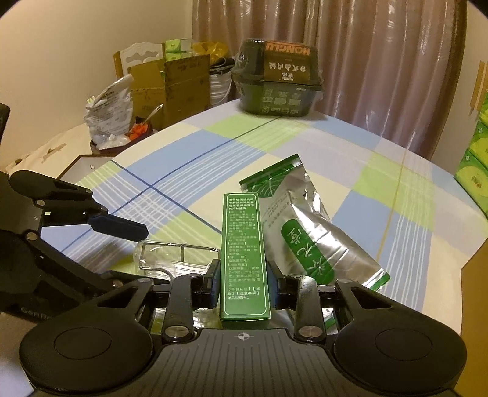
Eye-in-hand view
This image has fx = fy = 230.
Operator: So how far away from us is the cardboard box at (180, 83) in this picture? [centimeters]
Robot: 97.9 centimeters.
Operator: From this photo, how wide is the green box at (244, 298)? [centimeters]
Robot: 2.6 centimeters.
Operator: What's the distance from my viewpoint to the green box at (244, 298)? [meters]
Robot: 0.120 meters.
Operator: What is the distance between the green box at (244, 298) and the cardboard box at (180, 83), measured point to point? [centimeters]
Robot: 114.1 centimeters.
